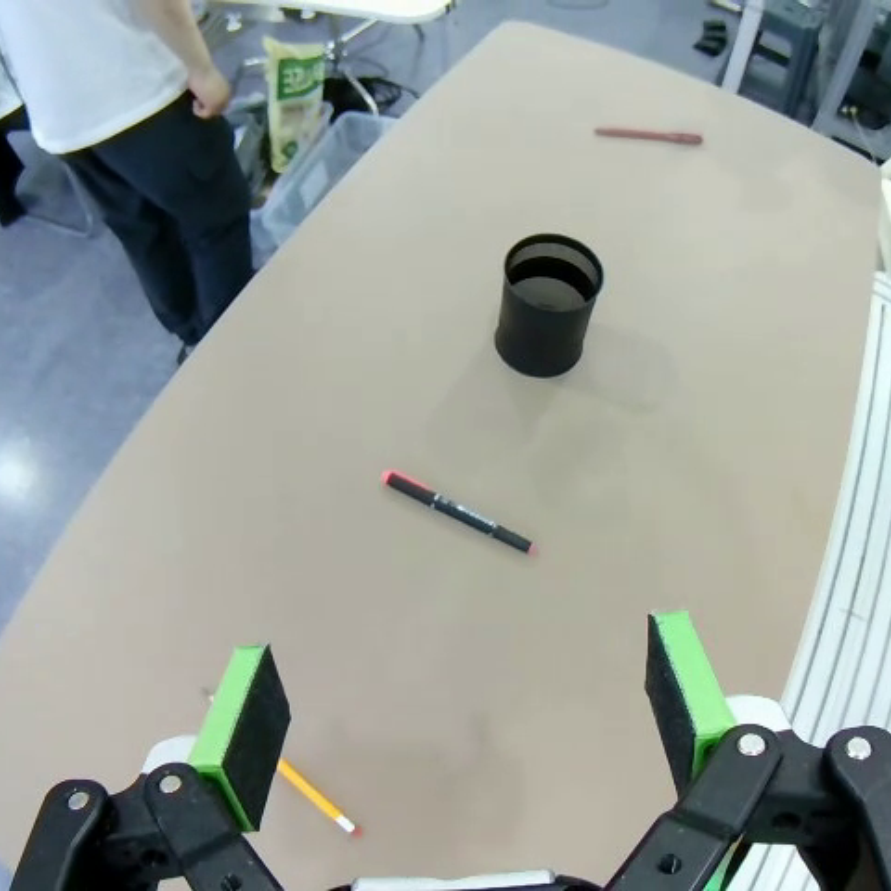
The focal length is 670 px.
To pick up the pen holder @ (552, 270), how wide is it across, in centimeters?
7.1 cm.

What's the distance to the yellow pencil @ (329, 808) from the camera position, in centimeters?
43.8 cm.

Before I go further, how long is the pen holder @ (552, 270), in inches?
4.9 in.

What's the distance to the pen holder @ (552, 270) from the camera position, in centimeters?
56.6 cm.

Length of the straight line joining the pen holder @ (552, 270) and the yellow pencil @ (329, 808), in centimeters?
47.0 cm.

